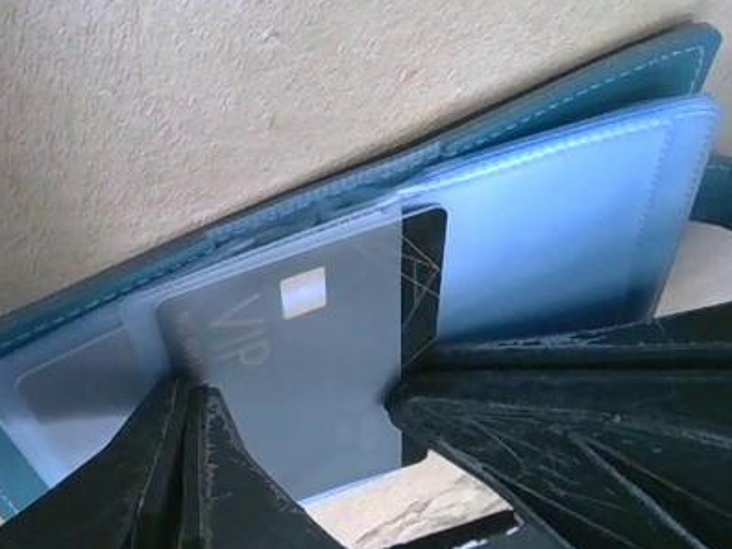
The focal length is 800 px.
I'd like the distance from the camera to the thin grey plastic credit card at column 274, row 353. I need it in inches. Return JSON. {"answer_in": 6.0}
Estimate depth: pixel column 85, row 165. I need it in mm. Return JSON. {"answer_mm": 108}
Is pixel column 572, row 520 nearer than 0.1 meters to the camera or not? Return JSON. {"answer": false}
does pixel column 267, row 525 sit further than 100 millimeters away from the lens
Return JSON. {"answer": false}
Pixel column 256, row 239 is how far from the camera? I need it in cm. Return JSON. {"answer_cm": 13.2}
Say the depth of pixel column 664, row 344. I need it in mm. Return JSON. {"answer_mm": 167}
